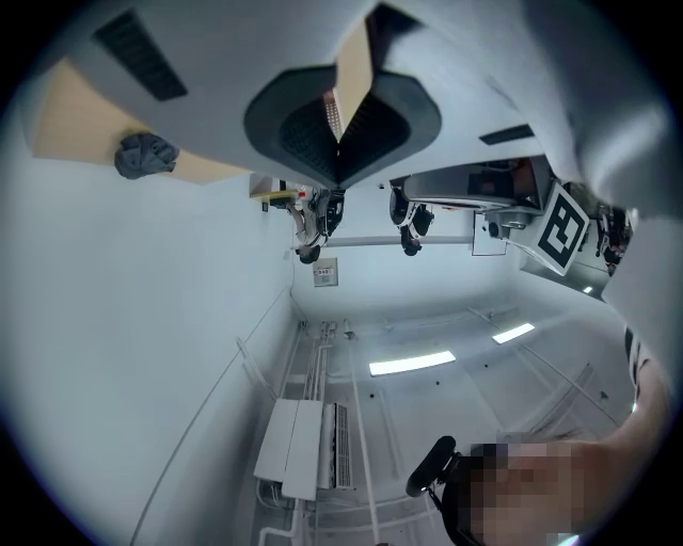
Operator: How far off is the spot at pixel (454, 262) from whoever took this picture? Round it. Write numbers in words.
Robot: three hundred six centimetres
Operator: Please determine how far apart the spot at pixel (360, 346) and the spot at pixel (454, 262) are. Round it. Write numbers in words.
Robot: two hundred sixty-six centimetres
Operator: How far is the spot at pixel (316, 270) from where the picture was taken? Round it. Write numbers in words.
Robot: three hundred ten centimetres
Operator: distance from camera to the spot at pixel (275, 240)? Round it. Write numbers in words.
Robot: two hundred forty-six centimetres
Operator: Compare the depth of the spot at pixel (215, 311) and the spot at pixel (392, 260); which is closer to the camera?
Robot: the spot at pixel (215, 311)
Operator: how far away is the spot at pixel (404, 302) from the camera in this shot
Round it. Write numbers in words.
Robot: three hundred twenty-six centimetres
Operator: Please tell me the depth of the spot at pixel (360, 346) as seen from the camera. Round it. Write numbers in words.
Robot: two hundred ninety-four centimetres
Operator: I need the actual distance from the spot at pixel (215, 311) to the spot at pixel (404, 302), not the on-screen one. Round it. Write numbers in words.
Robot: three hundred twenty-six centimetres
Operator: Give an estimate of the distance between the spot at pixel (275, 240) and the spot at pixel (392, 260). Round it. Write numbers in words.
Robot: two hundred sixteen centimetres
